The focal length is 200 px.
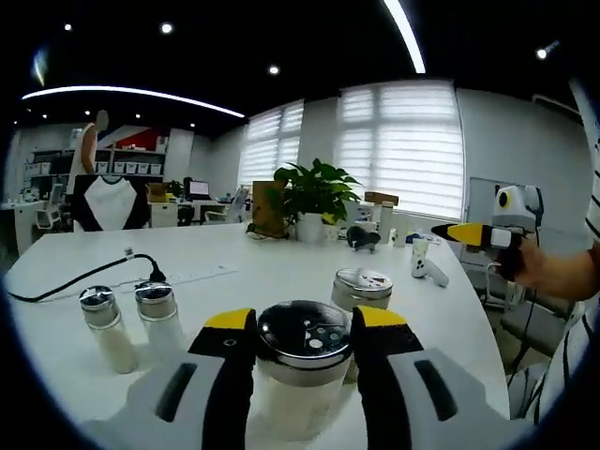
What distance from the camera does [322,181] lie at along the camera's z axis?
82.1cm

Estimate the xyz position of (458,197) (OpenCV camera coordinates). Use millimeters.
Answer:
(1674, -277, 1672)

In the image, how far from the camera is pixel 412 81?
5.922ft

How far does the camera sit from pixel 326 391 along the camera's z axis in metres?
0.076

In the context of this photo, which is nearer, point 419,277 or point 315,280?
point 315,280

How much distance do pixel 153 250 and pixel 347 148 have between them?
2505 millimetres

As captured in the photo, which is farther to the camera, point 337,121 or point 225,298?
point 337,121

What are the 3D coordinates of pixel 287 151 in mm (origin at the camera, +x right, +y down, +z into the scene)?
(-322, -1215, 3200)

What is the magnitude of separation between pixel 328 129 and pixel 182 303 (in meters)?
2.828

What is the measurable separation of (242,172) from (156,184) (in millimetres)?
2107

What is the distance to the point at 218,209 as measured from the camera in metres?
2.868

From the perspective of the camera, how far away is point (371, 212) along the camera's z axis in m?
1.738

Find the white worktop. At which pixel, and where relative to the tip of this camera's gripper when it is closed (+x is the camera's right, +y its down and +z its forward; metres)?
[272, 281], offset (-0.072, 0.079, 0.291)

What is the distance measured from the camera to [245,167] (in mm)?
3939

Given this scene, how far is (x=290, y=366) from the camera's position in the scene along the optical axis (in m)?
0.068

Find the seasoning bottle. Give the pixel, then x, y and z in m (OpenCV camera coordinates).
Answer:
(304, 361), at (-0.001, 0.058, 0.068)

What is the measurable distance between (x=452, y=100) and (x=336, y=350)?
2.751m

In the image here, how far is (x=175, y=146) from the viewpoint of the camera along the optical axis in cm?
382.7
